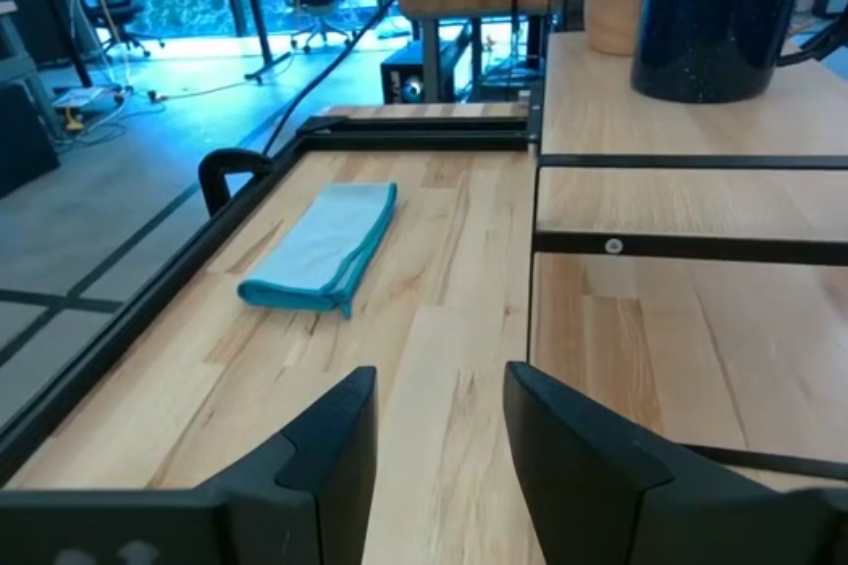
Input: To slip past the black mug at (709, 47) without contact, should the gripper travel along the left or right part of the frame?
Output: left
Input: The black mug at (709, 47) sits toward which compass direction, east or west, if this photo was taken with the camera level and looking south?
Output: west
